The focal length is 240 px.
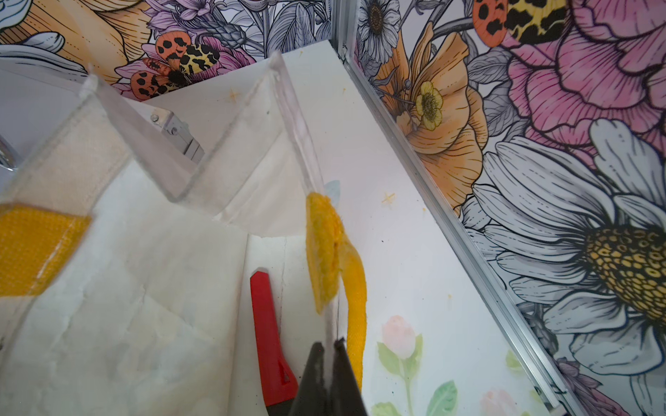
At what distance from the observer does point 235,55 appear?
45.0 centimetres

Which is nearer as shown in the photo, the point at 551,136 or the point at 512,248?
the point at 551,136

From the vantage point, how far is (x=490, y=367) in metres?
0.295

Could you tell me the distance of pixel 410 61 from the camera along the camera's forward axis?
1.279 feet

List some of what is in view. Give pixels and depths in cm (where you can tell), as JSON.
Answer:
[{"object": "yellow handle", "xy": [357, 296]}, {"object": "red knife", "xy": [268, 332], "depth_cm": 28.5}]

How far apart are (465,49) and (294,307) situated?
365 millimetres

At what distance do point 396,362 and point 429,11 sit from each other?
0.422 meters

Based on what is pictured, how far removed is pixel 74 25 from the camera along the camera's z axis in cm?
30.7

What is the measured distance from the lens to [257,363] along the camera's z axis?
10.95 inches

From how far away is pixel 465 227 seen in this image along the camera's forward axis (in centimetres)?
40.2

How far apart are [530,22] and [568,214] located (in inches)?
7.10

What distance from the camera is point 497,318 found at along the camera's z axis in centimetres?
32.5

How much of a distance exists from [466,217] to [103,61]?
0.605 metres

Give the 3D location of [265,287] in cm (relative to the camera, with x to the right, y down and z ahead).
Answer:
(-9.0, 9.7, 30.6)

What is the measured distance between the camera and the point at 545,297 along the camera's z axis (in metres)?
0.319

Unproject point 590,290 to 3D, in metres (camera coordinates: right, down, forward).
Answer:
(0.282, 0.084, 0.266)

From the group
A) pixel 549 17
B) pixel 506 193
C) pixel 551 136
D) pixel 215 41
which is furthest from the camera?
pixel 215 41

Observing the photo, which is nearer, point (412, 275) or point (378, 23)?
point (412, 275)
